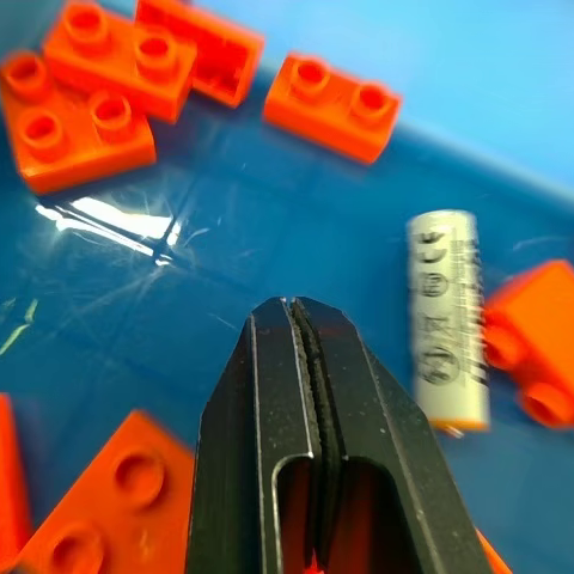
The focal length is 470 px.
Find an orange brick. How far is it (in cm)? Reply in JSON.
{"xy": [550, 342], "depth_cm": 10.4}
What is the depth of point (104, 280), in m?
0.117
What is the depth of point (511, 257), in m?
0.128
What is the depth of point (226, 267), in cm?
12.2
